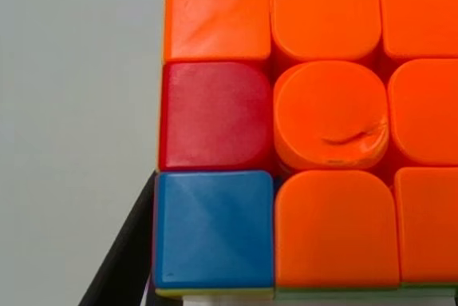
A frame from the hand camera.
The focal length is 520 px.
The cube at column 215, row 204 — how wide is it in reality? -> Around 0.020 metres
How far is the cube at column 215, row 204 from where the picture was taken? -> Around 0.087 metres
